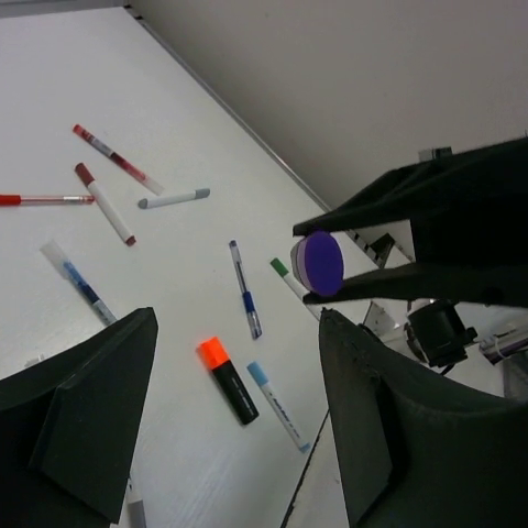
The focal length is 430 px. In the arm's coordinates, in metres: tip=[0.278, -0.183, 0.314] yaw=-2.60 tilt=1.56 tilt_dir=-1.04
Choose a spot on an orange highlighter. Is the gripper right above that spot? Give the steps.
Orange highlighter: at (212, 352)
Where the gripper would land: (55, 490)
Error right in the image ≈ 0.132 m
Error up in the image ≈ 0.157 m
Image right, in the arm's axes = (cos(yaw), sin(yaw)) = (cos(-2.60), sin(-2.60)) = (-0.857, -0.516)
Image up, in the arm's axes = (-sin(yaw), cos(yaw)) = (0.516, -0.857)
Move = error right × image right + error up × image up = 0.132 × (-0.857, -0.516) + 0.157 × (0.516, -0.857) = (-0.032, -0.203) m
New position = tip + move = (0.278, -0.183) + (-0.032, -0.203) = (0.246, -0.386) m
Distance to move = √((-0.032)² + (-0.203)²) = 0.206 m
Lined up (within 0.02 m)? 0.206 ≥ 0.02, so no
